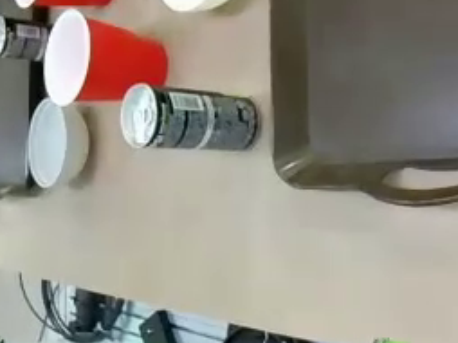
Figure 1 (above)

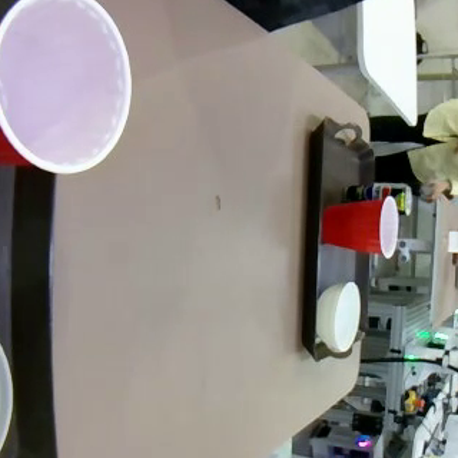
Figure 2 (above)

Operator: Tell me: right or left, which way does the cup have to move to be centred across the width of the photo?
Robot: Left
